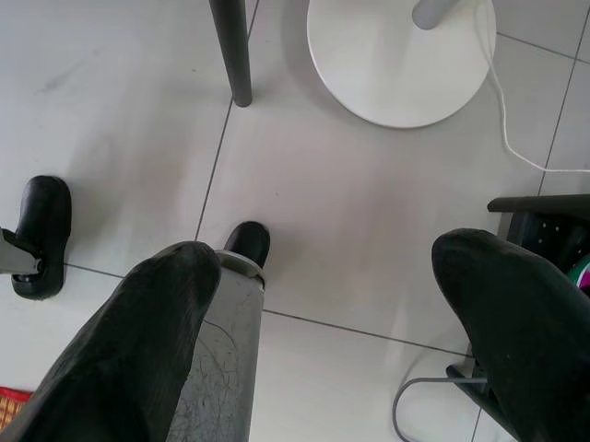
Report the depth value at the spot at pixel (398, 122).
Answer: About 62.9 cm.
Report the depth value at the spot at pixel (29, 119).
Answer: About 59.7 cm.
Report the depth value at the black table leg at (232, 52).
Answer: About 38.0 cm.
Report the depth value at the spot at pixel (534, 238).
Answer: About 60.3 cm.
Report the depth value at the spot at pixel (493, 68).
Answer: About 69.4 cm.
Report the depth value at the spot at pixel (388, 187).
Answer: About 66.1 cm.
